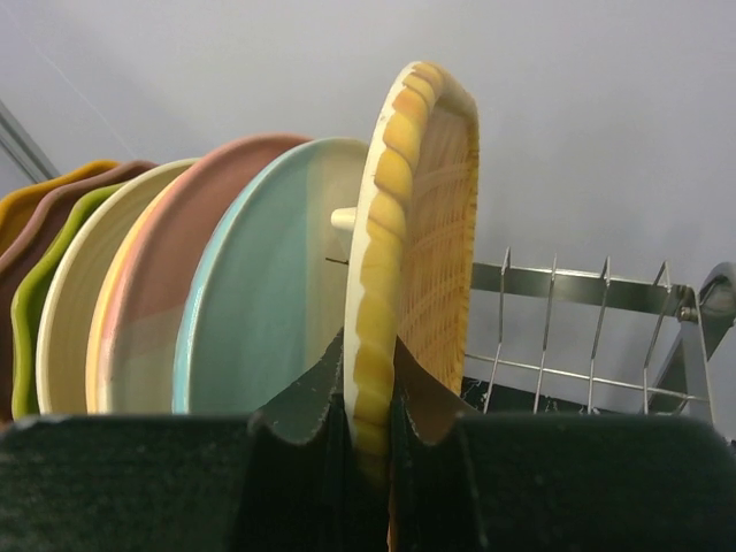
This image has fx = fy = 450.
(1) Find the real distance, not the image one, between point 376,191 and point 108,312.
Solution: about 0.106 m
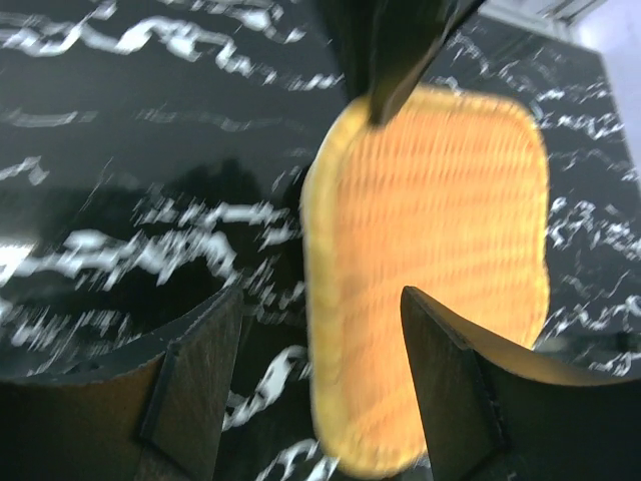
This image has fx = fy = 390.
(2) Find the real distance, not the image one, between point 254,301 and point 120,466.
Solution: about 0.168 m
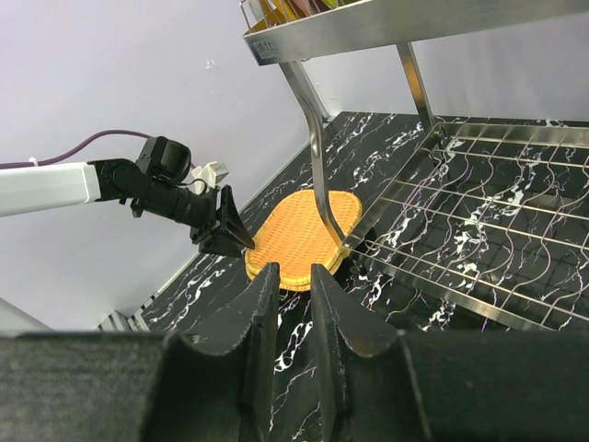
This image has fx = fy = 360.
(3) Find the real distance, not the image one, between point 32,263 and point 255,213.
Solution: about 0.457 m
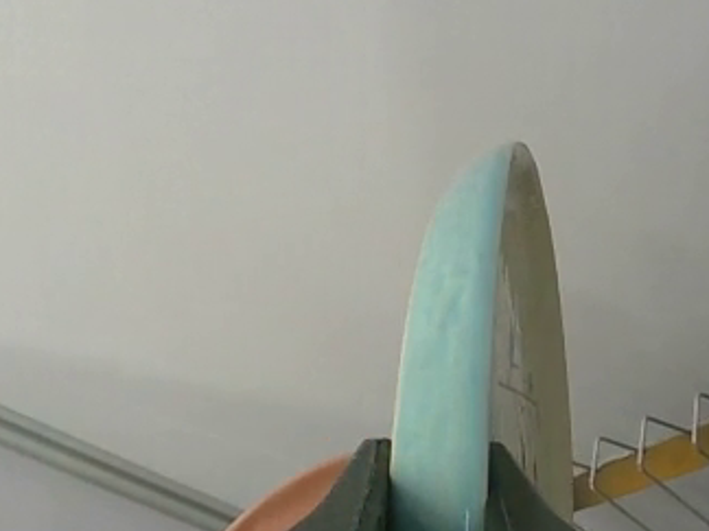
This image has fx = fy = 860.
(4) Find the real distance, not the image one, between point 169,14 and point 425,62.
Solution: about 0.121 m
